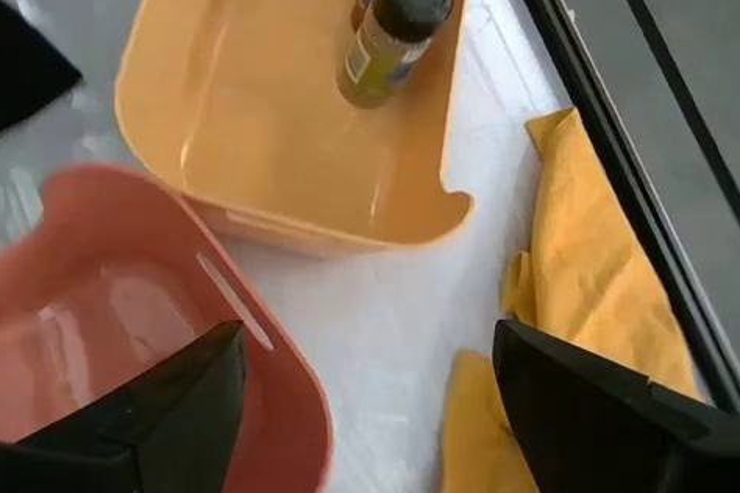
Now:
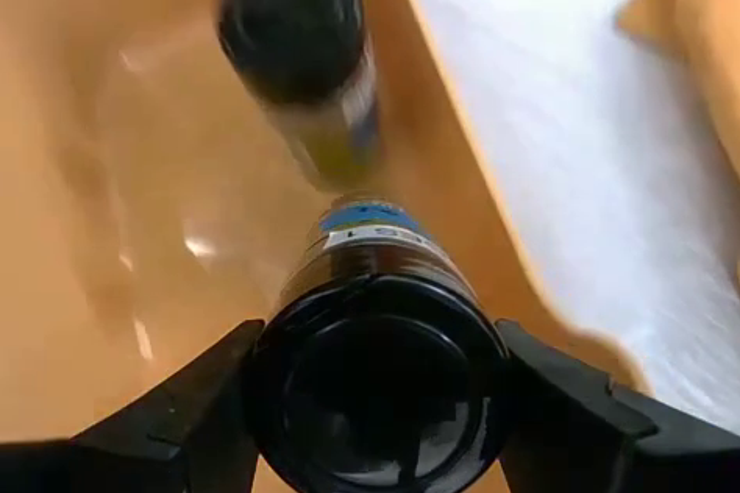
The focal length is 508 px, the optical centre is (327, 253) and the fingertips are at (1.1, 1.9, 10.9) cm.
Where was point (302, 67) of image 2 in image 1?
[404, 12]
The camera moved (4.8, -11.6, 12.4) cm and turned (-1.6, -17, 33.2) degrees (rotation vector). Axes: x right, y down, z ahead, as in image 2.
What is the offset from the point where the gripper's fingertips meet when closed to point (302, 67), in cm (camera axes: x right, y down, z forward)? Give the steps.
Match in image 1: (404, 12)
Lens distortion: small
Without the rotation = (404, 12) rotated by (1.6, 17, -33.2) degrees = (398, -64)
Disparity in y = -64 - 67 = -131 px
Pixels from centre = -64 - 253 = -317 px
Depth = (focal length × move down - pixels from centre × move ahead) / disparity = (508 × (-11.6) - (-317) × 12.4) / (-131) = (-5892.8 - (-3930.8)) / (-131) = -1962 / (-131) = 15.0 cm
Right of the camera = (x - centre x) × depth / focal length = (302 - 327) × 15.0 / 508 = -0.7 cm
Down from the camera = (y - centre y) × depth / focal length = (67 - 253) × 15.0 / 508 = -5.5 cm
Offset = (right, down, depth) - fingertips = (-0.7, -5.5, 15.0) - (1.1, 1.9, 10.9) = (-1.8, -7.4, 4.1) cm
If I closed now, would that point be between the fingertips? no
